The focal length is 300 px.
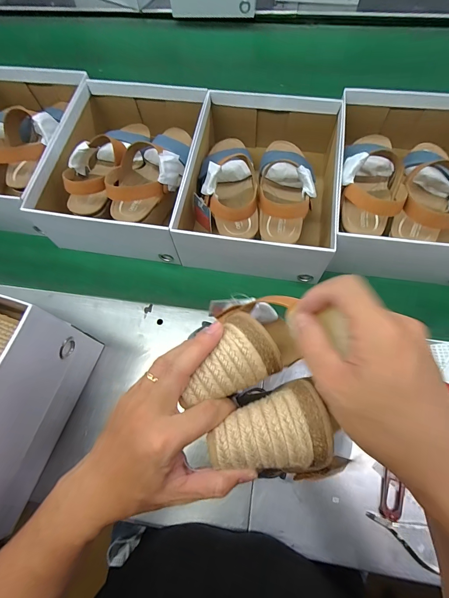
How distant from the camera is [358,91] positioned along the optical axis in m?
0.521

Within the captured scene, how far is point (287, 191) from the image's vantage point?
1.760ft

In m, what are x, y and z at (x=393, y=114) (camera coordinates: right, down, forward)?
(0.303, -0.331, 0.544)

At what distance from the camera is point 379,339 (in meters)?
0.166

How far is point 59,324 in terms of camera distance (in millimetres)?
317

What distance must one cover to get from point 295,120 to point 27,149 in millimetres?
493

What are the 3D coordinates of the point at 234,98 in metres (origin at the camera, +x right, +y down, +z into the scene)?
(0.018, -0.362, 0.547)

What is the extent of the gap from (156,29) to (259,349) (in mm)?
1029

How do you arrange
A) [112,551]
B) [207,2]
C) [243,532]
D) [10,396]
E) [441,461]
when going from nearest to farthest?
[441,461] < [10,396] < [243,532] < [112,551] < [207,2]

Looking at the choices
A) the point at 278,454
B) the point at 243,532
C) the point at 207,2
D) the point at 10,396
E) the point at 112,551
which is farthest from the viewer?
the point at 207,2

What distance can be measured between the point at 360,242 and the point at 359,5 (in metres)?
0.776

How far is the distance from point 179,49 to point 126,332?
0.873m

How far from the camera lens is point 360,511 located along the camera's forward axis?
37.6cm

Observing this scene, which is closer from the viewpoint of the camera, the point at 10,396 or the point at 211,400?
the point at 211,400

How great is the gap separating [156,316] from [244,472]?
311 millimetres

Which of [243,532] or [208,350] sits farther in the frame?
[243,532]

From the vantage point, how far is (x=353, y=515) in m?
0.376

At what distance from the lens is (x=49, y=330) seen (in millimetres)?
303

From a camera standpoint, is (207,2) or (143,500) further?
(207,2)

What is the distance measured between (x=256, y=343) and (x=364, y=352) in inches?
3.02

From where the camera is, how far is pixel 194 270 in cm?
52.0

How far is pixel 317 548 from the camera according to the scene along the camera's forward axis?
1.209 ft

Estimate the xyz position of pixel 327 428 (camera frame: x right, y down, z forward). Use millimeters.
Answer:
(68, 85, 199)
